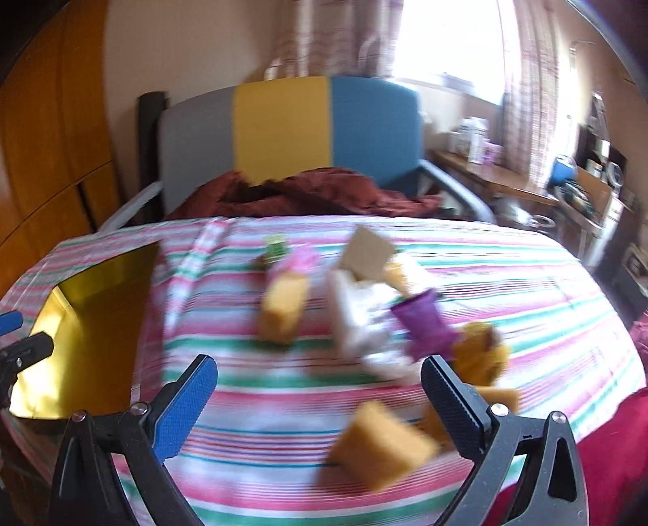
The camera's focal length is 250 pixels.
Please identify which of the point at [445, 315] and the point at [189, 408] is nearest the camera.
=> The point at [189, 408]
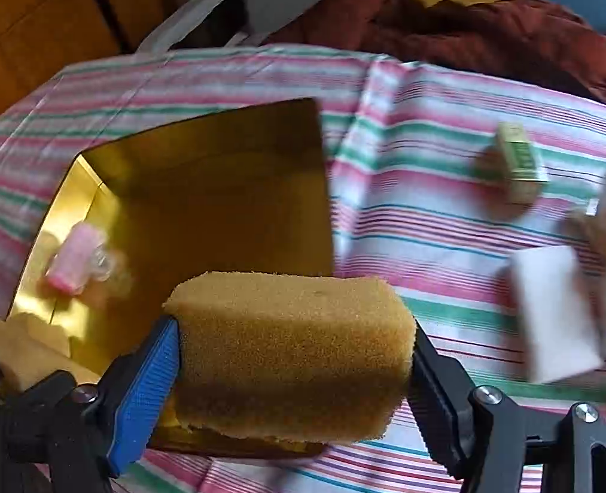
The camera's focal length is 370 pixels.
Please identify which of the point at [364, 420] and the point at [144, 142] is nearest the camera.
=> The point at [364, 420]
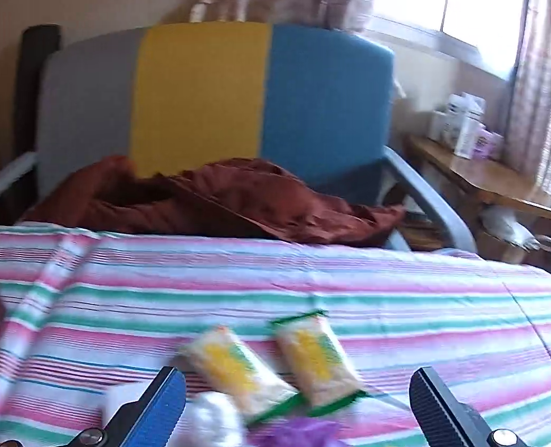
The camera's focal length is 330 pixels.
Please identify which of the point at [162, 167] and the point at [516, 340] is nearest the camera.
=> The point at [516, 340]
